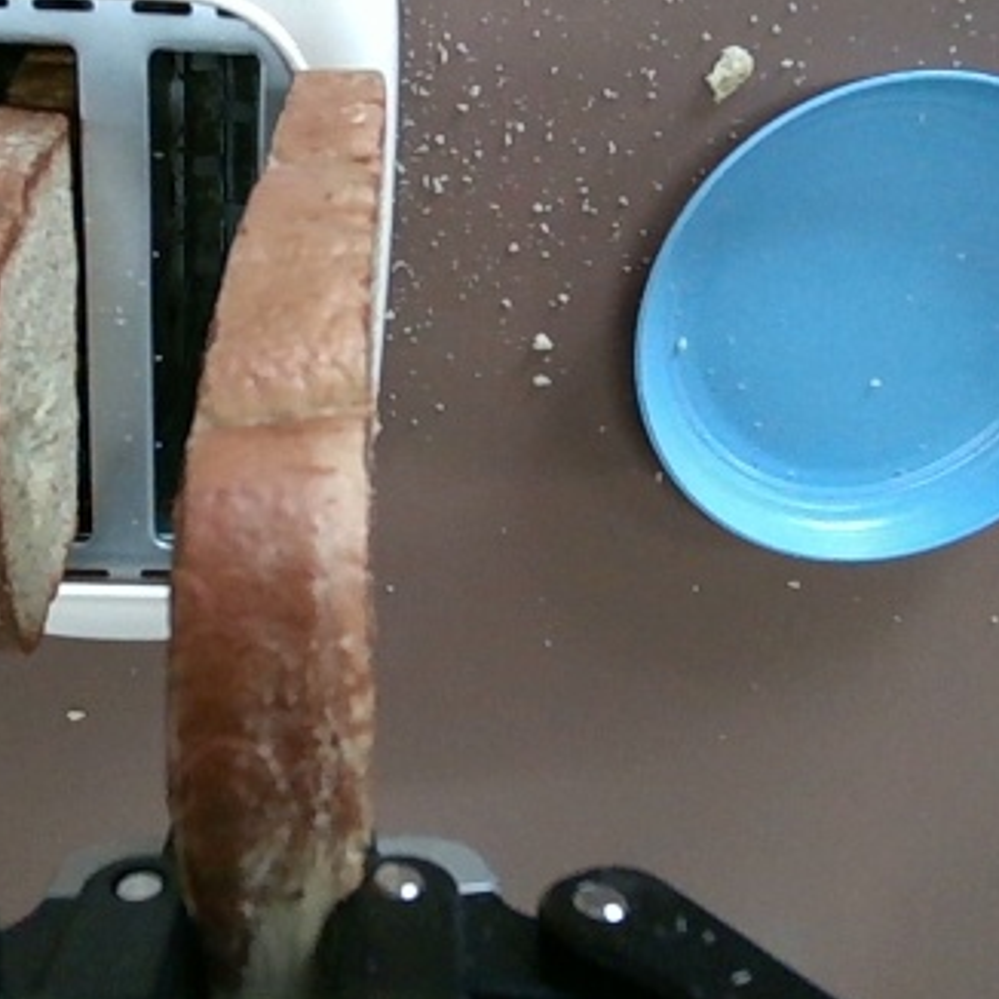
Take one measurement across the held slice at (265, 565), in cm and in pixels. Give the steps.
Physical span ~ 1.7 cm
Edges: (171, 564), (367, 567)
Apparent span = sqrt((367 - 171)**2 + (567 - 564)**2) = 196 px
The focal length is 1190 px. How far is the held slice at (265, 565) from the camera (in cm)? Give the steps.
Depth = focal length * physical span / apparent span = 1190 * 1.7 / 196 = 10.3 cm
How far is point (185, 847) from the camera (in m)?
0.107
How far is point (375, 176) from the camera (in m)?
0.158
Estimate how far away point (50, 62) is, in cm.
28.6
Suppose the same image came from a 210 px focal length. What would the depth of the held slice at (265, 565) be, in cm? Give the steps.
Depth = focal length * physical span / apparent span = 210 * 1.7 / 196 = 1.8 cm
